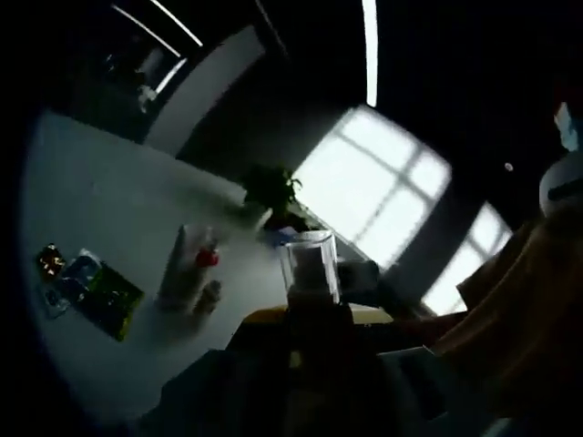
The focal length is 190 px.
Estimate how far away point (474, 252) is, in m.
1.860
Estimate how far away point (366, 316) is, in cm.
9.2
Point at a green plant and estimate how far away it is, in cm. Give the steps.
Pixel: (270, 186)
Endpoints: (244, 176), (295, 198)
Span in pixels = sqrt((295 - 244)^2 + (198 - 176)^2) = 56 px
Real span: about 32.1 cm
Distance = focal length * real span / span in pixels = 190 * 32.1 / 56 = 108.9 cm
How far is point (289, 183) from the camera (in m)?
1.089
